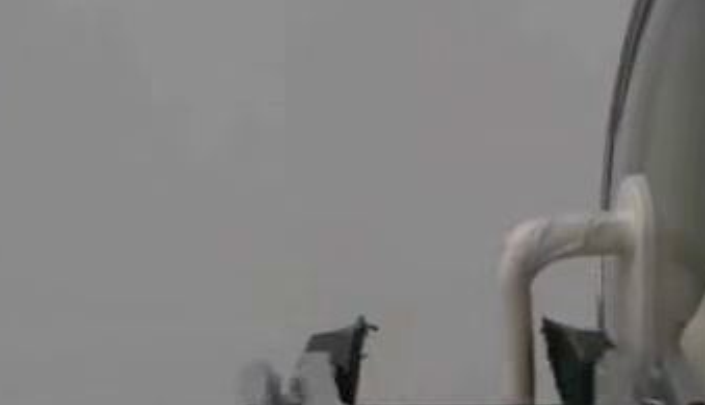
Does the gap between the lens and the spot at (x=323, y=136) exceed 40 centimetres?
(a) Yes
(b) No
(a) Yes

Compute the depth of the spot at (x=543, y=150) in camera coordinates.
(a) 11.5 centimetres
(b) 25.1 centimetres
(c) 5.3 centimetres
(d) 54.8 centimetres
(d) 54.8 centimetres

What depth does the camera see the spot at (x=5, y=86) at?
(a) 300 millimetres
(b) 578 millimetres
(b) 578 millimetres

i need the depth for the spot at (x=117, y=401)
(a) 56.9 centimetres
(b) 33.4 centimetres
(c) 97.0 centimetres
(a) 56.9 centimetres

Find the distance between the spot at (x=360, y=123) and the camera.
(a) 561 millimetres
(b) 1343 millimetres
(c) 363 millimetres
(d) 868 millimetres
(a) 561 millimetres

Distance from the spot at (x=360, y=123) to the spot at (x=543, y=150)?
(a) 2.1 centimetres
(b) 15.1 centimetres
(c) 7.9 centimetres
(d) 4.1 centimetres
(b) 15.1 centimetres

